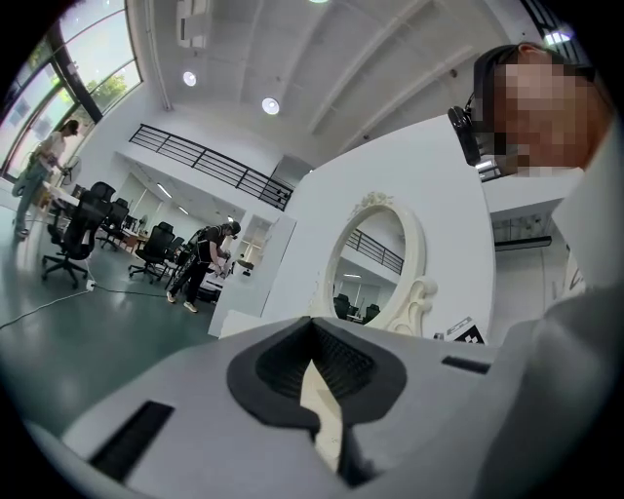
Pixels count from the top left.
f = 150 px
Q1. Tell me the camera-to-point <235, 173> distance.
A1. Approximately 3.68m

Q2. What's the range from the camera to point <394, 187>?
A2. Approximately 0.66m

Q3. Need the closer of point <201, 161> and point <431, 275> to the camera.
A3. Point <431, 275>

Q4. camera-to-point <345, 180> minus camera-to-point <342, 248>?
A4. Approximately 0.40m

